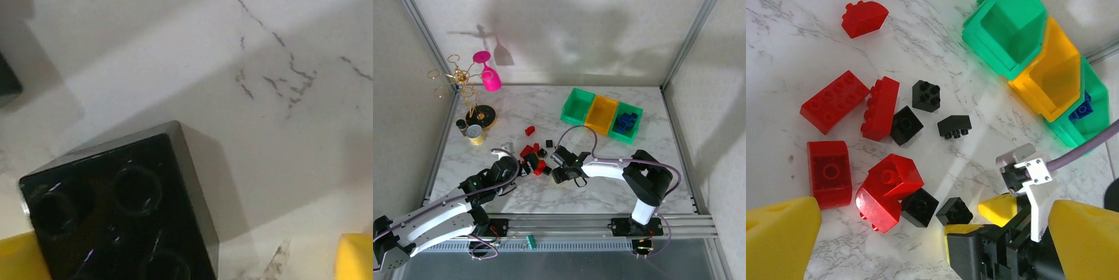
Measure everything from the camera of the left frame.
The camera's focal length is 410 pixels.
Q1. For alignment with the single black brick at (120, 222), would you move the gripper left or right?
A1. left

